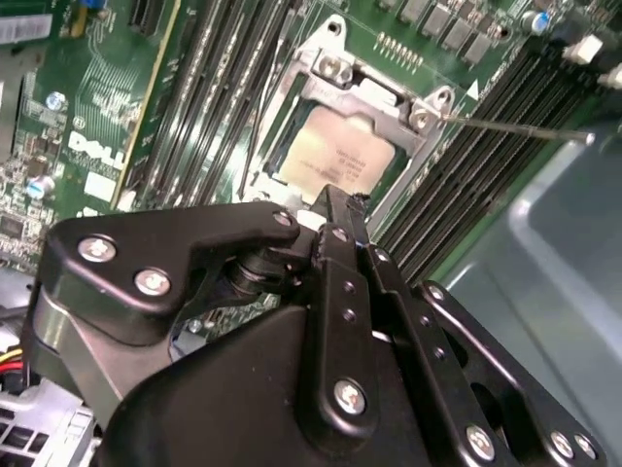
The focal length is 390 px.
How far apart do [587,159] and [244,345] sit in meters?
0.178

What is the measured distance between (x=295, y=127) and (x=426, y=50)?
63 mm

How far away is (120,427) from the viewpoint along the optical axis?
50 mm

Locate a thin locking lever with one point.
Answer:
(515, 125)

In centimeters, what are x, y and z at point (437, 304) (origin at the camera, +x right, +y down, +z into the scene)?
(3.8, 2.2, 11.4)

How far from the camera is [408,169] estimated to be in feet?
0.594

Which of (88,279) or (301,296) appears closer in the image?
(88,279)

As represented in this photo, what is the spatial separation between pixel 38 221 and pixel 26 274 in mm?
40

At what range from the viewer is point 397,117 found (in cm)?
16.6

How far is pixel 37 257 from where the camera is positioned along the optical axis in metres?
0.210

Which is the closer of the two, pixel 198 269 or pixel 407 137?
pixel 198 269

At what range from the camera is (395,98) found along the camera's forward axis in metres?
0.163

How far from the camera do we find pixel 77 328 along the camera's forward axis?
65mm

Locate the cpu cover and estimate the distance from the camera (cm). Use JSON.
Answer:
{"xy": [374, 97], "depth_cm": 16.1}

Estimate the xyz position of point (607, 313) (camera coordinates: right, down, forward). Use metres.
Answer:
(0.105, 0.029, 0.134)

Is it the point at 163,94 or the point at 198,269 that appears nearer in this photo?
the point at 198,269

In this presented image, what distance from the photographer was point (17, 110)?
0.169 metres

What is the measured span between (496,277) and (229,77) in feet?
0.503

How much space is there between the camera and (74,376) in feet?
0.221
